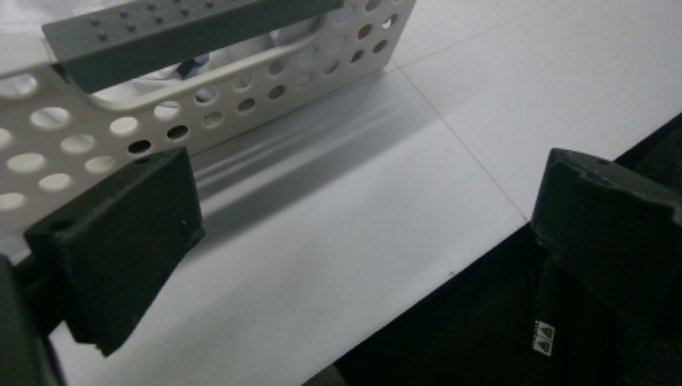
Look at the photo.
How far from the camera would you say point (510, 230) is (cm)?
16.7 cm
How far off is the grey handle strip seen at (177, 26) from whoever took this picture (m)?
0.082 m
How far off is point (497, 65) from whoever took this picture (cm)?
21.4 cm
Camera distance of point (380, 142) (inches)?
7.0 in
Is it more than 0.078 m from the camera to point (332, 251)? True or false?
True
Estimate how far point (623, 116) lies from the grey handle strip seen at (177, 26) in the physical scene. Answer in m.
0.246 m
